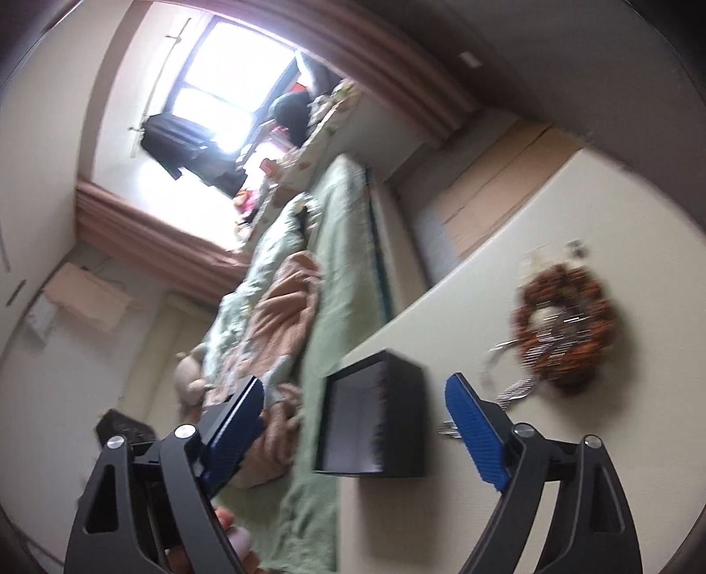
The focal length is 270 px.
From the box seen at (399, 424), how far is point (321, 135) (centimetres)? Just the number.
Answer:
168.7
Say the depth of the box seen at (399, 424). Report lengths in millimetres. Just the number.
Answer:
211
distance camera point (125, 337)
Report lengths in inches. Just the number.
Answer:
70.2
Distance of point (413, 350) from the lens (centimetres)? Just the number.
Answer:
29.8
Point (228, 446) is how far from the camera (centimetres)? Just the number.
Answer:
6.9
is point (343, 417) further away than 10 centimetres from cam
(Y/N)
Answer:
Y
